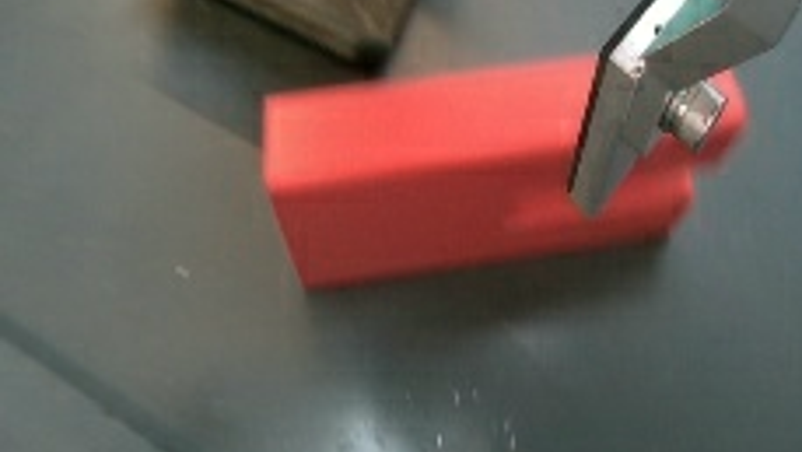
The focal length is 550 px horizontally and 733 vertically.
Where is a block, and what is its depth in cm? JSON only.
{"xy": [460, 169], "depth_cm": 16.7}
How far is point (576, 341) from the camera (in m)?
0.21
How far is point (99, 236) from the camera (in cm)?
21.7
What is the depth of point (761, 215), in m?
0.23
